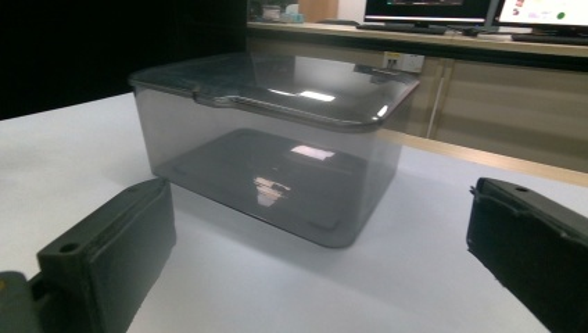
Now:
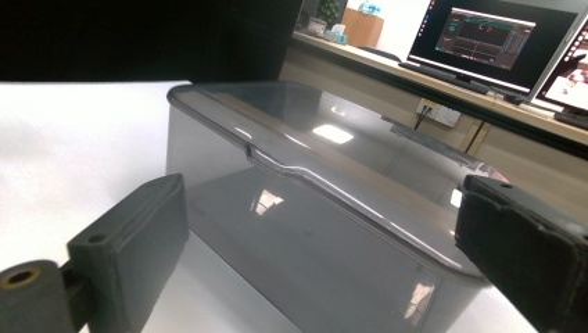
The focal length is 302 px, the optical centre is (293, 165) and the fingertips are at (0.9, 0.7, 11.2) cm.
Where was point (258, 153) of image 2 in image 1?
[202, 95]
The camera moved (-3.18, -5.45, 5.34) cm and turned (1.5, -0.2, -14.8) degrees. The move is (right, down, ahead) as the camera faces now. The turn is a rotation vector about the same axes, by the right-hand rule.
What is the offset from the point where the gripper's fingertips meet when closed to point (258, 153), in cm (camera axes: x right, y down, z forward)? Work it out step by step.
Same point in image 1: (202, 95)
Lens distortion: small
With the camera's turn undone = (202, 95) rotated by (-1.5, 0.2, 14.8) degrees = (223, 83)
Parallax in y = 83 - 153 = -70 px
Pixels from centre = 83 - 165 = -82 px
Depth = (focal length * move down - pixels from centre * move ahead) / parallax = (302 * (-5.45) - (-82) * 5.34) / (-70) = (-1645.9 - (-437.88)) / (-70) = -1208.02 / (-70) = 17.3 cm
Right of the camera = (x - centre x) * depth / focal length = (258 - 293) * 17.3 / 302 = -2.0 cm
Down from the camera = (y - centre y) * depth / focal length = (153 - 165) * 17.3 / 302 = -0.7 cm
Offset = (right, down, depth) - fingertips = (-2.0, -0.7, 17.3) - (0.9, 0.7, 11.2) = (-2.9, -1.4, 6.1) cm
Between the fingers? no
